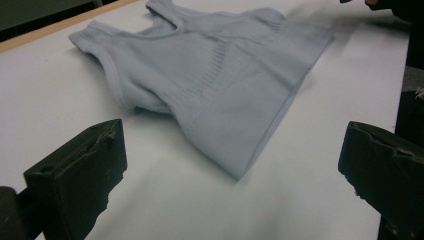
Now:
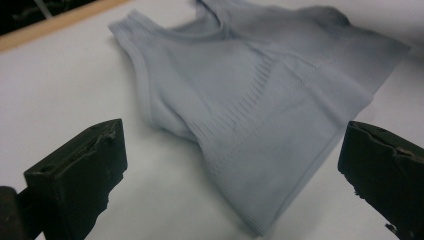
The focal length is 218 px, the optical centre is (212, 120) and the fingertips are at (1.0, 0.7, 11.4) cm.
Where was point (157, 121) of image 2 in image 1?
[129, 99]
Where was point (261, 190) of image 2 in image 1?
[233, 142]
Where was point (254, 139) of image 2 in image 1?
[220, 102]
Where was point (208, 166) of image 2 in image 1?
[182, 128]
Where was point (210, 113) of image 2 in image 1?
[178, 87]
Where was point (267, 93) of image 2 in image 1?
[225, 67]
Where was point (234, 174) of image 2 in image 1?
[207, 130]
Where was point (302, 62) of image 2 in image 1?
[251, 41]
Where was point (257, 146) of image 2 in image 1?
[224, 107]
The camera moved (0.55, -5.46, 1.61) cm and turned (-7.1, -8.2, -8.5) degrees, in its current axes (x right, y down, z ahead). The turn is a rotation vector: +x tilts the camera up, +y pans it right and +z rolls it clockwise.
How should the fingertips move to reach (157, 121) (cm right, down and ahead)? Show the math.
In image 1: (129, 99)
Lens distortion: small
Without the rotation = (129, 99) rotated by (7.1, 8.2, 8.5) degrees = (167, 63)
Parallax in y = 63 - 121 = -58 px
Pixels from centre = 63 - 120 = -57 px
Depth = (focal length · move down - pixels from centre · move ahead) / parallax = (218 · (-5.46) - (-57) · 1.61) / (-58) = (-1190.28 - (-91.77)) / (-58) = -1098.51 / (-58) = 18.9 cm
Right of the camera = (x - centre x) · depth / focal length = (157 - 212) · 18.9 / 218 = -4.8 cm
Down from the camera = (y - centre y) · depth / focal length = (121 - 120) · 18.9 / 218 = 0.1 cm
From the fingertips = (right, down, depth) - fingertips = (-4.8, 0.1, 18.9) - (1.0, 0.7, 11.4) = (-5.8, -0.6, 7.5) cm
Would the fingertips close on that exact spot? no
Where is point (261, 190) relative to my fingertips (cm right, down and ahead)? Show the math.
In image 1: (233, 142)
Lens distortion: small
Without the rotation = (233, 142) rotated by (7.1, 8.2, 8.5) degrees = (263, 120)
Parallax in y = 120 - 190 = -70 px
Pixels from centre = 120 - 120 = 0 px
Depth = (focal length · move down - pixels from centre · move ahead) / parallax = (218 · (-5.46) - 0 · 1.61) / (-70) = (-1190.28 - 0) / (-70) = -1190.28 / (-70) = 17.0 cm
Right of the camera = (x - centre x) · depth / focal length = (261 - 212) · 17.0 / 218 = 3.8 cm
Down from the camera = (y - centre y) · depth / focal length = (190 - 120) · 17.0 / 218 = 5.5 cm
From the fingertips = (right, down, depth) - fingertips = (3.8, 5.5, 17.0) - (1.0, 0.7, 11.4) = (2.8, 4.8, 5.6) cm
Would the fingertips close on that exact spot? no
